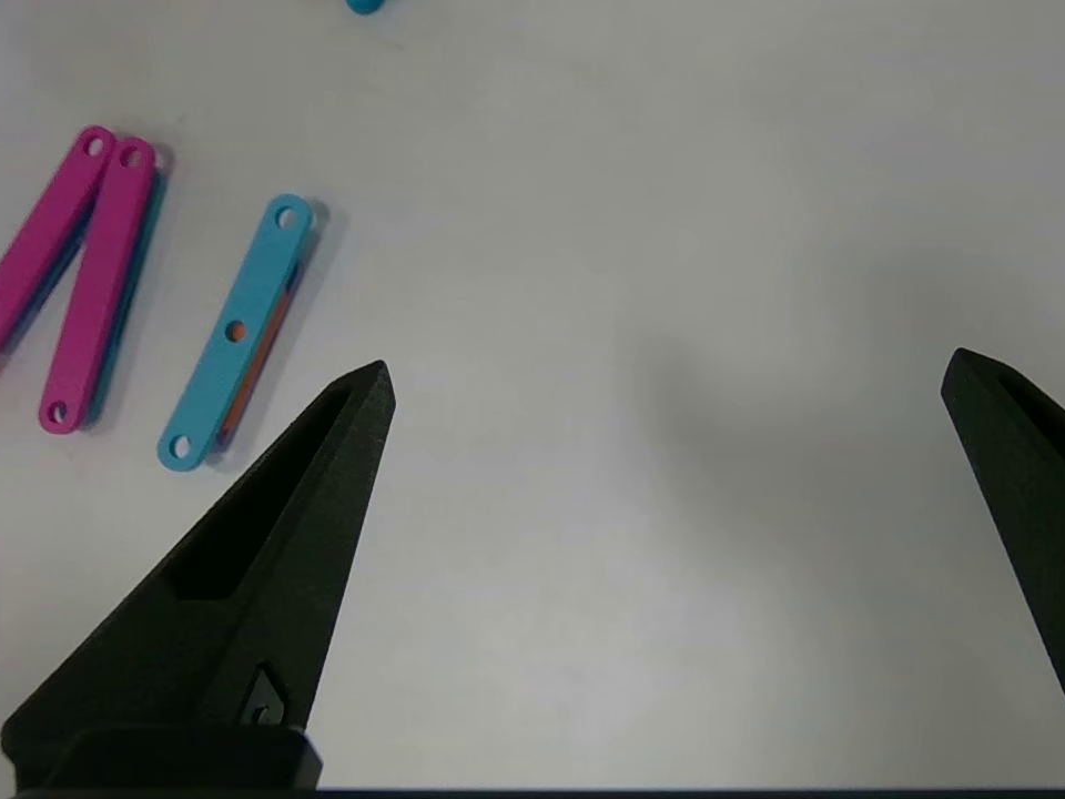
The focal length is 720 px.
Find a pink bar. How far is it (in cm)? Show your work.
Pixel: (112, 234)
Edges: (57, 432), (139, 138)
Size in the image = √((139 − 57)² + (432 − 138)²) = 305 px
Actual size ≈ 12.9 cm
Depth = focal length × actual size / size in the image = 720 × 12.9 / 305 = 30.5 cm
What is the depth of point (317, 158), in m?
0.30
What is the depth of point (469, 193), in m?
0.29
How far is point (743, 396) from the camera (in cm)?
26.2
